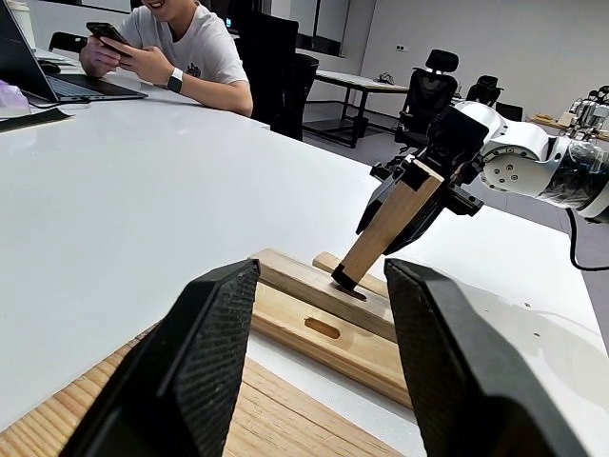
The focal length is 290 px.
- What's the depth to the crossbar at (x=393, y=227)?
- 24.4 cm.
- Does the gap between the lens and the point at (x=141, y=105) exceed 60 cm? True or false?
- True.
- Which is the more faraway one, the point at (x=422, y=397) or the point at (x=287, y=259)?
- The point at (x=287, y=259).
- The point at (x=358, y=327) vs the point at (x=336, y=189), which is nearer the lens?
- The point at (x=358, y=327).
